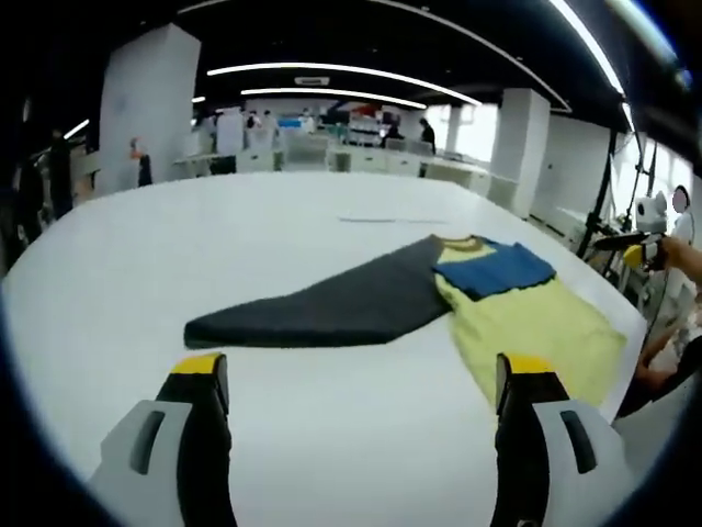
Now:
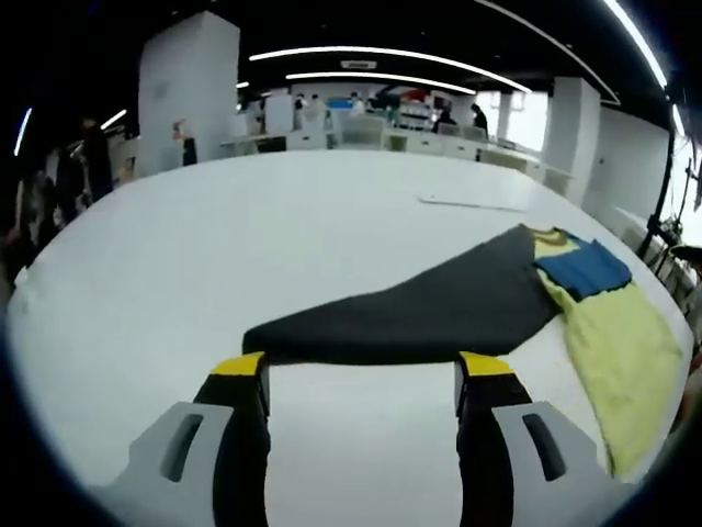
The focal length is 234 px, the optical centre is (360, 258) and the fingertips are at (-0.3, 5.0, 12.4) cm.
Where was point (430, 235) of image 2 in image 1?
[341, 249]
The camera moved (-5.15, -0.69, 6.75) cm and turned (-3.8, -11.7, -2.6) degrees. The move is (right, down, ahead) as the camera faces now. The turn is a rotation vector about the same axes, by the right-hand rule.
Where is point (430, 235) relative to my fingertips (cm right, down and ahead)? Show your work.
Same point in image 1: (341, 249)
Lens distortion: too large to triangulate
Depth ≈ 31.6 cm
Right of the camera ≈ 9.8 cm
Down from the camera ≈ -3.2 cm
Offset = (right, down, depth) − fingertips = (9.8, -3.2, 31.6) − (-0.3, 5.0, 12.4) = (10.1, -8.2, 19.2) cm
Between the fingers? no
